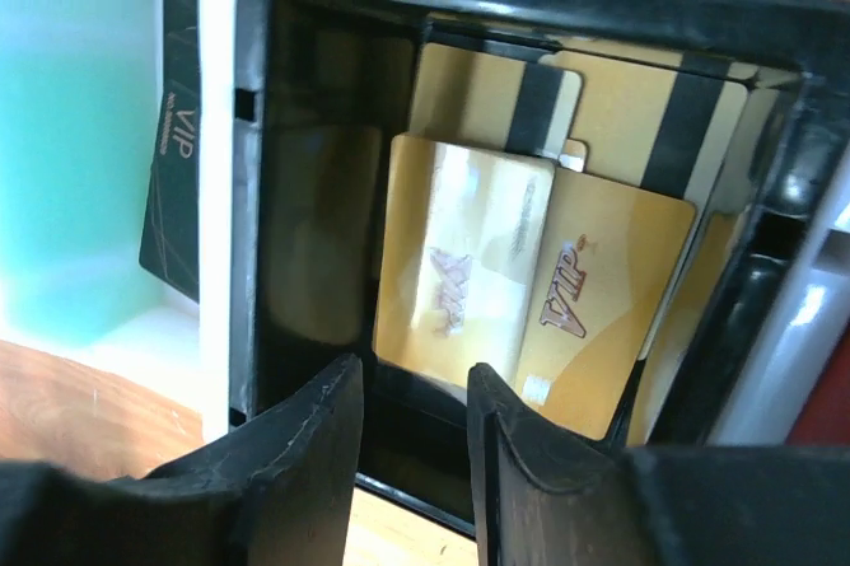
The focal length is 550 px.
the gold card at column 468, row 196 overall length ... 8.4 cm
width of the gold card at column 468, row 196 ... 5.3 cm
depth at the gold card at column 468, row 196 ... 17.6 cm
